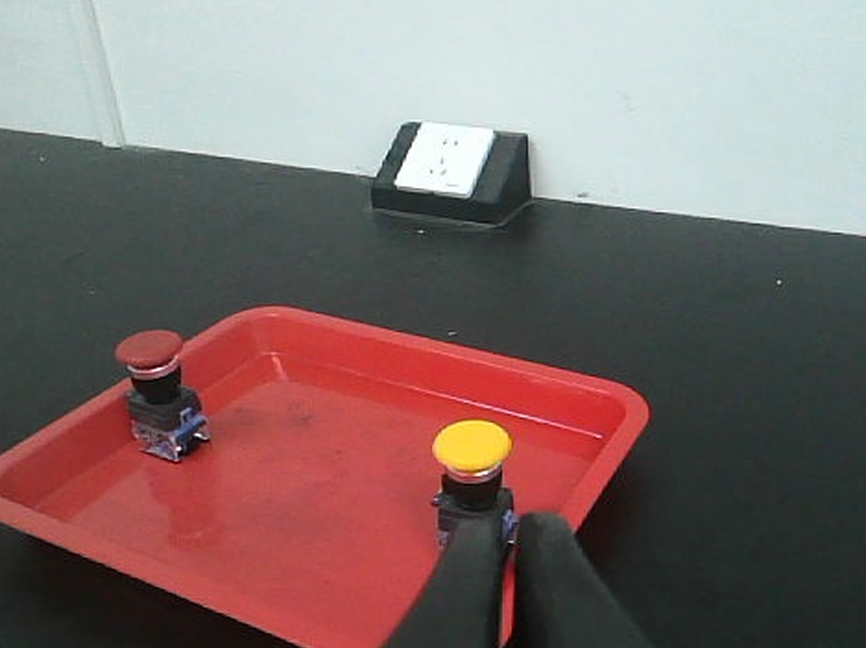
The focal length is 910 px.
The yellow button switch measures 4 cm across.
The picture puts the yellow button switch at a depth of 45 cm.
